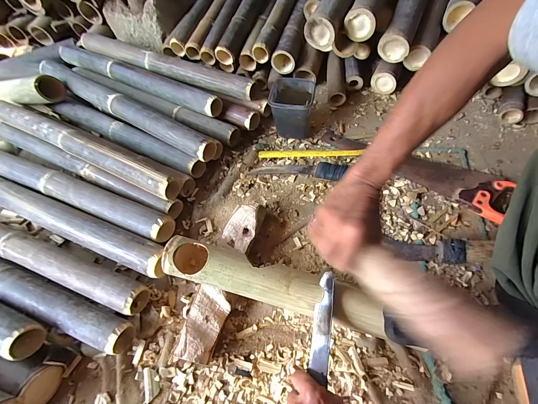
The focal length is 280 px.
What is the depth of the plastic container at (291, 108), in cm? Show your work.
Edges: (291, 77), (291, 139)
True span: about 16.7 cm
Span in pixels = 139 - 77 = 62 px
Depth = focal length * true span / span in pixels = 280 * 16.7 / 62 = 75.4 cm
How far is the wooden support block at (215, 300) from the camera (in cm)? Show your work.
Edges: (247, 204), (189, 363)
True span: about 35.5 cm
Span in pixels = sqrt((247 - 189)^2 + (363 - 204)^2) = 169 px
Depth = focal length * true span / span in pixels = 280 * 35.5 / 169 = 58.8 cm
